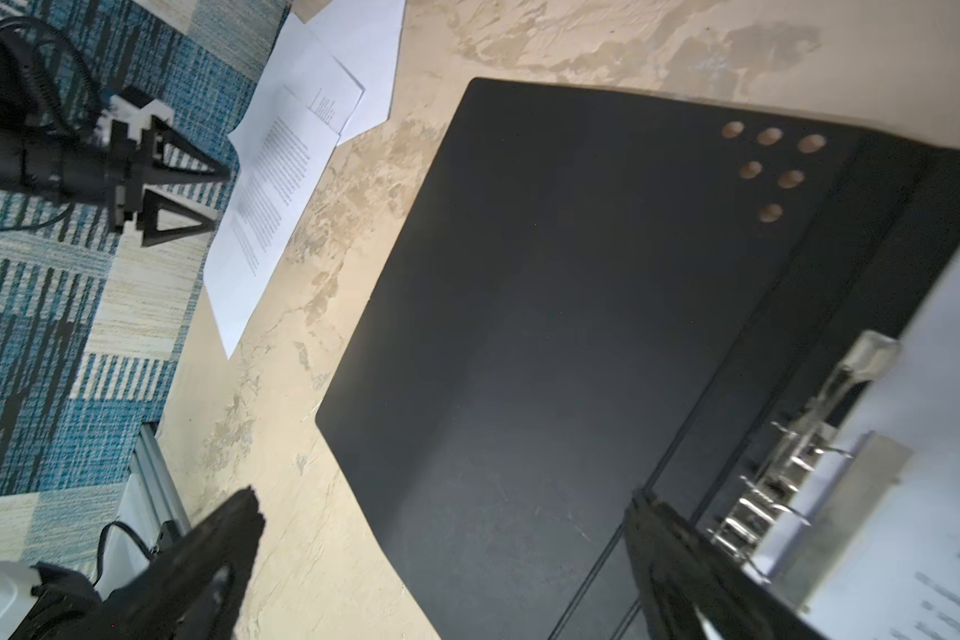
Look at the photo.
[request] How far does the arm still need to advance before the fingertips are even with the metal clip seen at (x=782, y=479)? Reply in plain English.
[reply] About 3.8cm along the axis.
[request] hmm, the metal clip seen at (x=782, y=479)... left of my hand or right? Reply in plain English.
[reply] It's right for the metal clip seen at (x=782, y=479).
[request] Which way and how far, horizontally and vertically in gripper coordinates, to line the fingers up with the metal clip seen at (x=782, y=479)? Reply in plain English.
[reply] It's 13.3cm to the right and 3.6cm down in the gripper's frame.
